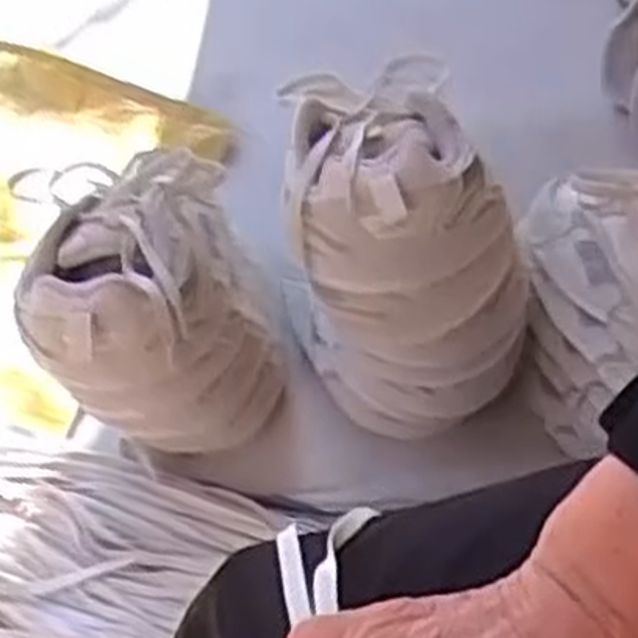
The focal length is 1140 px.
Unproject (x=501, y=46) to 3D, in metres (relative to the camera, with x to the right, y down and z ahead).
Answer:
(0.257, -0.384, 1.609)

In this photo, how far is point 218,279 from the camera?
0.79 meters

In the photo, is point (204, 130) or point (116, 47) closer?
point (204, 130)

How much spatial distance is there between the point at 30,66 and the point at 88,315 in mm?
554

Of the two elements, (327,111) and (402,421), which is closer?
(327,111)

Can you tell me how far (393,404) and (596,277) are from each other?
18.6cm

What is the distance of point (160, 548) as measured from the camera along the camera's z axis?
2.748ft

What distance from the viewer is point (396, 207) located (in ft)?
2.11

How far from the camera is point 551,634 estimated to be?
316 millimetres

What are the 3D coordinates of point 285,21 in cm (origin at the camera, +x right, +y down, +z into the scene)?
(-4.9, -45.9, 180.1)

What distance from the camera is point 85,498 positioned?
0.87 m

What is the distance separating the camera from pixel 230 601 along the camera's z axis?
46.6 centimetres

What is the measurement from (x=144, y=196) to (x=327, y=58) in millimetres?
1116

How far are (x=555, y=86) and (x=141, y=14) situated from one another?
641 mm

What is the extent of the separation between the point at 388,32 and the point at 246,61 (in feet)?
0.93

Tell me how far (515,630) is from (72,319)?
448 mm

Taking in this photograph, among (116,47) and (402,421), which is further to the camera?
(116,47)

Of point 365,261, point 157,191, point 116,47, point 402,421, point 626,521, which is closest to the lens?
point 626,521

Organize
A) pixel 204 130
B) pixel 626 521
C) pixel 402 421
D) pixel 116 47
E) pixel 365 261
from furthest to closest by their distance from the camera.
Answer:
pixel 116 47
pixel 204 130
pixel 402 421
pixel 365 261
pixel 626 521

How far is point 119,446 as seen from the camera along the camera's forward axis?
0.93 meters

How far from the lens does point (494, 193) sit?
0.68m

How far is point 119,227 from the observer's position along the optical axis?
0.74 meters

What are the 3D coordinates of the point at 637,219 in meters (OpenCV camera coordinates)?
(0.193, -0.061, 0.682)
